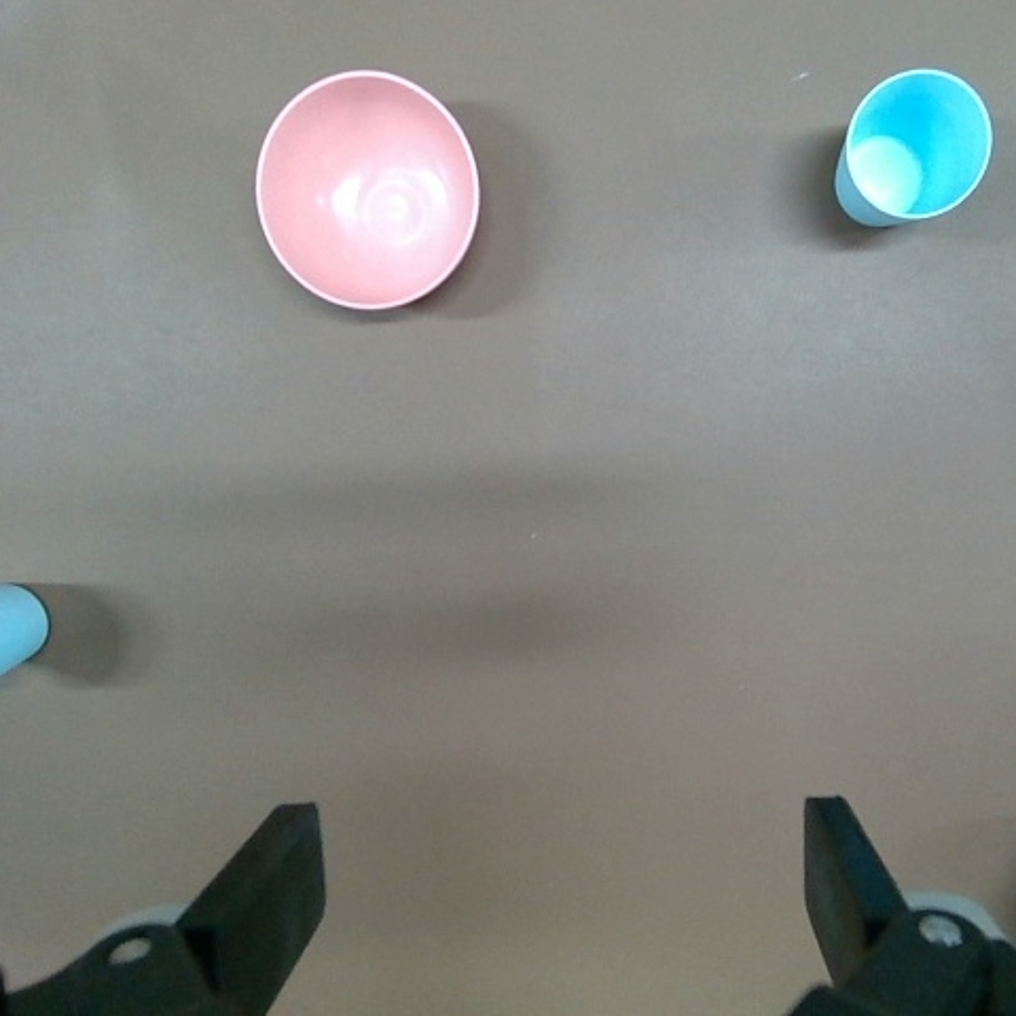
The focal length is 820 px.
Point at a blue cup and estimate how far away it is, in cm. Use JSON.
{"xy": [919, 138], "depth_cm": 48.7}
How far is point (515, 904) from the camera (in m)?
0.606
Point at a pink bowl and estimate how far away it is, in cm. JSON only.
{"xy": [369, 178], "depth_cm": 51.4}
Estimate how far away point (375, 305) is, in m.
0.498
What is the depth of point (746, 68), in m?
0.507
